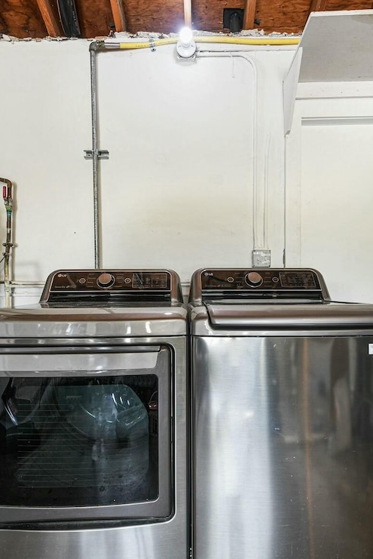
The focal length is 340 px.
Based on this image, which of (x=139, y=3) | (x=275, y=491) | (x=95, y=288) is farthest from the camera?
(x=139, y=3)

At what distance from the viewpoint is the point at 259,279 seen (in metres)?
1.62

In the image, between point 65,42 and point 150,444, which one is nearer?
point 150,444

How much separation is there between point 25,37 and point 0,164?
0.81 meters

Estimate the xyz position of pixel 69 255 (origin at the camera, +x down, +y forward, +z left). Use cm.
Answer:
(-15, 215, 74)

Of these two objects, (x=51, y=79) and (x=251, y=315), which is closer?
(x=251, y=315)

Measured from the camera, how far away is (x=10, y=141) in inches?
85.8

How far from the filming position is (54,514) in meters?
1.06

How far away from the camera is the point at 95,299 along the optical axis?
1609 millimetres

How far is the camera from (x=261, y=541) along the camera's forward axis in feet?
3.37

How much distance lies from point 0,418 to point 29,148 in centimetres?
172

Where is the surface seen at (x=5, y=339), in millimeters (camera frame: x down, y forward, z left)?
(191, 1071, 569)

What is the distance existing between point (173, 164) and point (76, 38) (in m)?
0.98

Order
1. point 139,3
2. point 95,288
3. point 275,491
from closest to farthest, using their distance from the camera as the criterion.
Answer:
1. point 275,491
2. point 95,288
3. point 139,3

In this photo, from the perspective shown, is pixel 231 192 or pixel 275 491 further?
pixel 231 192

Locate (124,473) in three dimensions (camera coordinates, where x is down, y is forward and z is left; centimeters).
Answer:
(63, 108, 20)

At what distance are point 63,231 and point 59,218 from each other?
8cm

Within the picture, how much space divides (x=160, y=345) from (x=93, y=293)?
66 cm

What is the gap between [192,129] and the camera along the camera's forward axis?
2.15m

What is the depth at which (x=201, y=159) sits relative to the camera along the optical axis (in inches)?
84.6

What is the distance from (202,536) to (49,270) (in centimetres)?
168

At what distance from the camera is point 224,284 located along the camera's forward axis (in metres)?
1.64

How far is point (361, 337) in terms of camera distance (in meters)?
1.06
